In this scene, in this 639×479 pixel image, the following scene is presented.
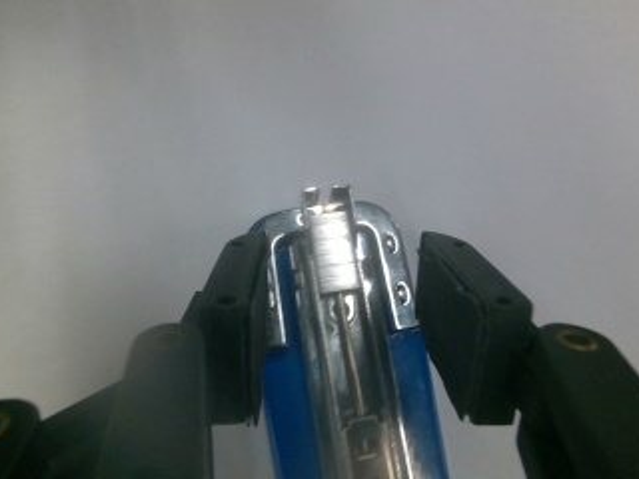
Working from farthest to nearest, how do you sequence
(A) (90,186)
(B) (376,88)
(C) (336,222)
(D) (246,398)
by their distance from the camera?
(B) (376,88) > (A) (90,186) > (C) (336,222) > (D) (246,398)

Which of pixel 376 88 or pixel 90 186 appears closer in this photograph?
pixel 90 186

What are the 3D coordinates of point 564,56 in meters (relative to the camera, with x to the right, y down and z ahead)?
(0.110, -0.082, 0.198)

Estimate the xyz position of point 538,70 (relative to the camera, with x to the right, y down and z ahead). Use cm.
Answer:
(9.7, -7.5, 19.5)

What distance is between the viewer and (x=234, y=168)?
17.3cm

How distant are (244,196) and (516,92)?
126mm

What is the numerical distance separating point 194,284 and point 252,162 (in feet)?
0.176

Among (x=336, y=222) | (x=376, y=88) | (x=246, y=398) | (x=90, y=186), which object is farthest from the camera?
(x=376, y=88)

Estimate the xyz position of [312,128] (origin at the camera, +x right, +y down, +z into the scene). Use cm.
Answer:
(-0.3, -4.6, 18.0)

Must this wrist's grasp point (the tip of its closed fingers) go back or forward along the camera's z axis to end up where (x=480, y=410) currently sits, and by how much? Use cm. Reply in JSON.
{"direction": "back", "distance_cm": 3.8}

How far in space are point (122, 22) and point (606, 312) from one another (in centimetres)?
23.3

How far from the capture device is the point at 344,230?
0.130m

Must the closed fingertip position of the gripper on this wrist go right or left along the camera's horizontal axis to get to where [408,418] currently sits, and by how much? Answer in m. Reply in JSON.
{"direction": "right", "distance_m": 0.022}

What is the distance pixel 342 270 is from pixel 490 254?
70mm

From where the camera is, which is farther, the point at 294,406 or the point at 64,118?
the point at 64,118

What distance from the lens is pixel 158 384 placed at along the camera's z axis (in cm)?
6.0

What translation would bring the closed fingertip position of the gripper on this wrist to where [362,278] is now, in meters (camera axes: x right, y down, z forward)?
(0.008, 0.005, 0.019)

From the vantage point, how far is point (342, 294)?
128 millimetres

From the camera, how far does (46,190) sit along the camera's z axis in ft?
0.544

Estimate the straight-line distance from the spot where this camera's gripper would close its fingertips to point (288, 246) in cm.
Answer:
3.4

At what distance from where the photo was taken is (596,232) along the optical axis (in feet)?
0.564

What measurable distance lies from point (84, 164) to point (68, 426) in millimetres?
136

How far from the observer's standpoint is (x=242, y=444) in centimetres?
14.2

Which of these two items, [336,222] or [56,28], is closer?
[336,222]

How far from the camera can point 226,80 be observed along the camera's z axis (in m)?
0.186

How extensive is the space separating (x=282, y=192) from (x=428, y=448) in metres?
0.102

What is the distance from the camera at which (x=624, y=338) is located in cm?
15.9
